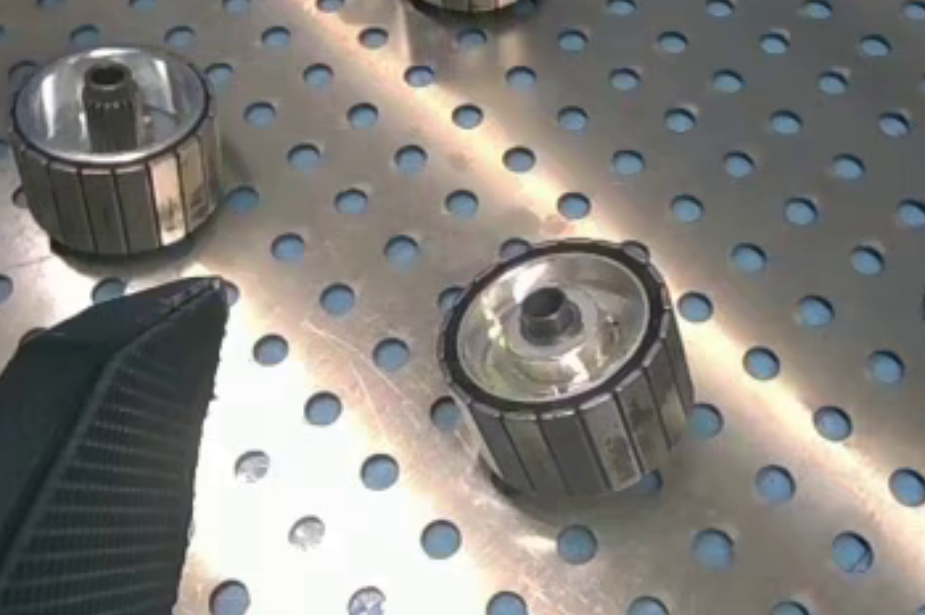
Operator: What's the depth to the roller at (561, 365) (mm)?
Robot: Around 165 millimeters.
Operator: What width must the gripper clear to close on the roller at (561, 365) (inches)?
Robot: Around 1.4 inches.
